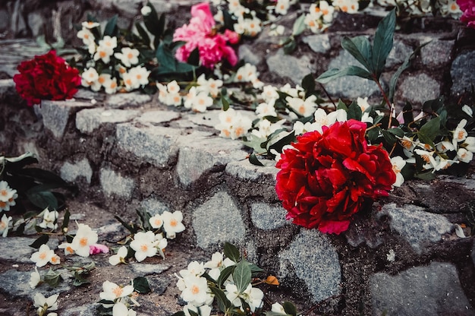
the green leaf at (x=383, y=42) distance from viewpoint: 101 cm
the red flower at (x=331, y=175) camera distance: 85 cm
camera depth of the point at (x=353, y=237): 92 cm
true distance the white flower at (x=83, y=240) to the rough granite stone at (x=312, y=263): 32 cm
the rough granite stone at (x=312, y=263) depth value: 96 cm
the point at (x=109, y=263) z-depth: 107 cm
